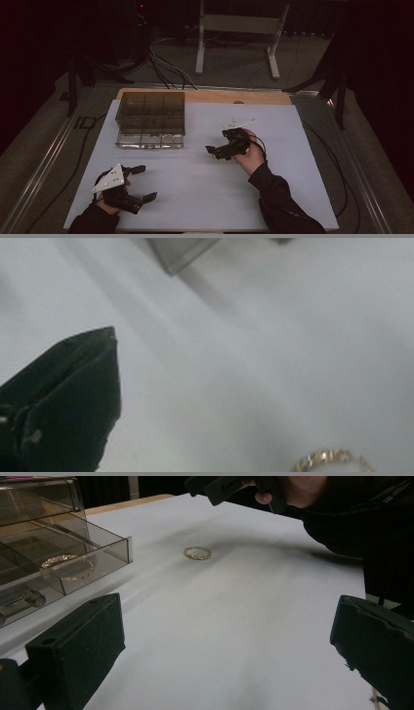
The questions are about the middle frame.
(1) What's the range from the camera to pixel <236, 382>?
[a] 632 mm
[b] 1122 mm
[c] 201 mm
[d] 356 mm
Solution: [c]
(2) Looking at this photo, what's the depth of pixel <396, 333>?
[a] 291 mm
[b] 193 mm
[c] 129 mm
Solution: [b]
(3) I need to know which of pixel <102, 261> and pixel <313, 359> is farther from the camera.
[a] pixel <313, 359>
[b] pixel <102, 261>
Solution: [b]
